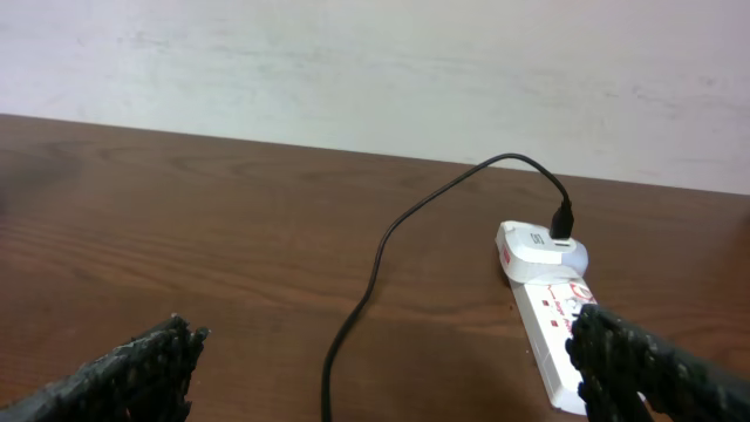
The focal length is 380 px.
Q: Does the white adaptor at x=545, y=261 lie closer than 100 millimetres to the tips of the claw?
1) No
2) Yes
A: 1) No
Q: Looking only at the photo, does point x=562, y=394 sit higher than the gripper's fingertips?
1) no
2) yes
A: 1) no
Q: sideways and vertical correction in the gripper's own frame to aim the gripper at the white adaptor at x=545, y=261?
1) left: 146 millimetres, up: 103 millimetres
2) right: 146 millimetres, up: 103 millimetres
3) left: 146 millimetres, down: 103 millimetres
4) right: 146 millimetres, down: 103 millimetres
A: 4) right: 146 millimetres, down: 103 millimetres
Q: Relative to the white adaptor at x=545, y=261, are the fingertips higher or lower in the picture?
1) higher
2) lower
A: 2) lower
